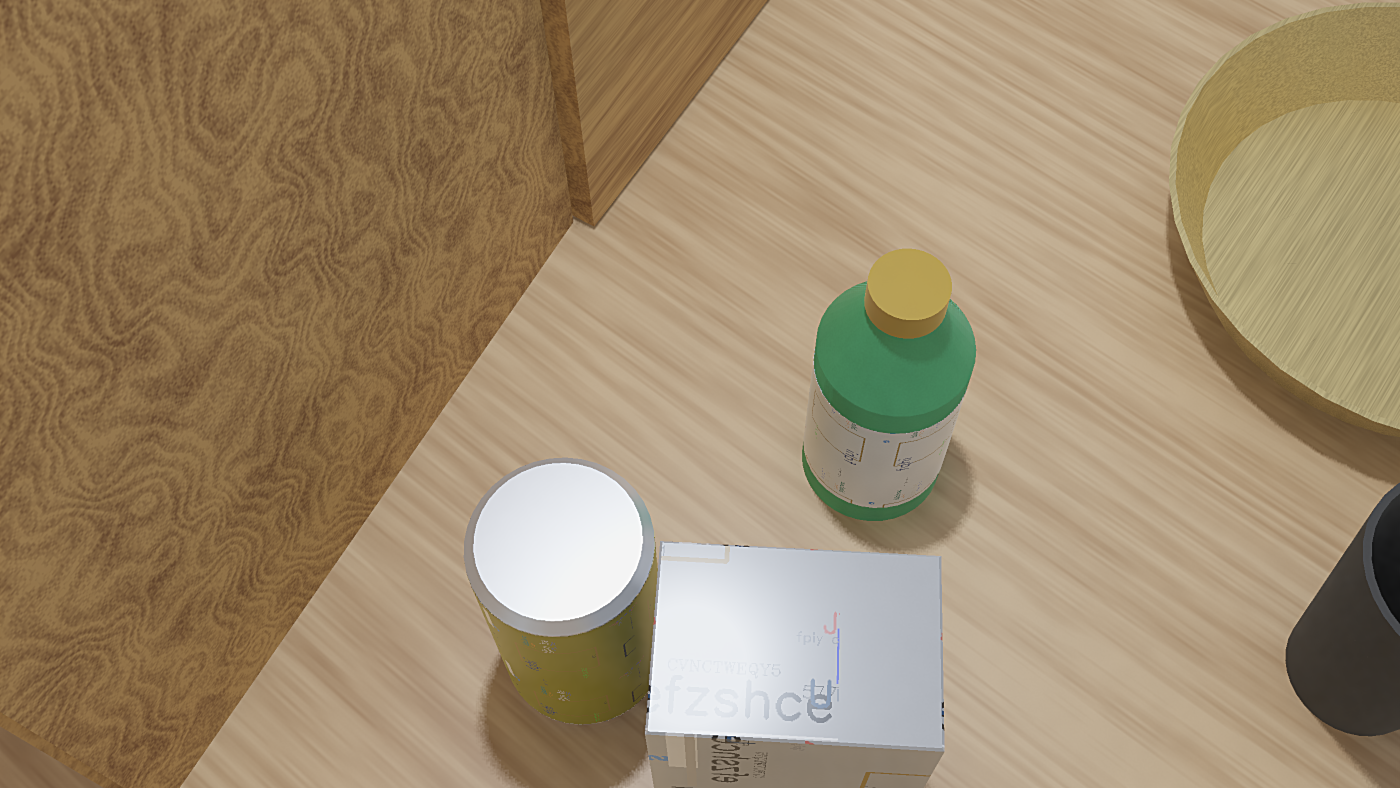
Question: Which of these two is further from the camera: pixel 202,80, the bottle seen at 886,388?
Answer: The bottle seen at 886,388.

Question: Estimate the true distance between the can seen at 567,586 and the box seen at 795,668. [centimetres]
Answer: Around 9.5 cm.

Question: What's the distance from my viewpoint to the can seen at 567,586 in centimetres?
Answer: Around 49.0 cm.

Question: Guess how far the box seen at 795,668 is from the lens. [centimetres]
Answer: Around 43.1 cm.

